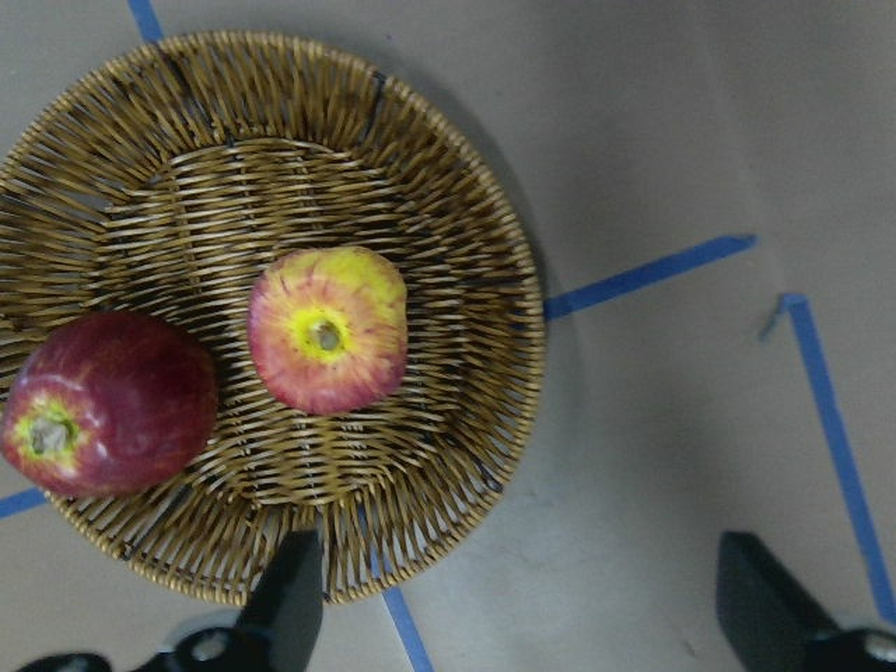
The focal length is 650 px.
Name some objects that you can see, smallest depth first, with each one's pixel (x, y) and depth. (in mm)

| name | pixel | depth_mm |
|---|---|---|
| red apple | [111, 403] | 247 |
| red apple | [328, 328] | 248 |
| brown wicker basket | [178, 168] | 297 |

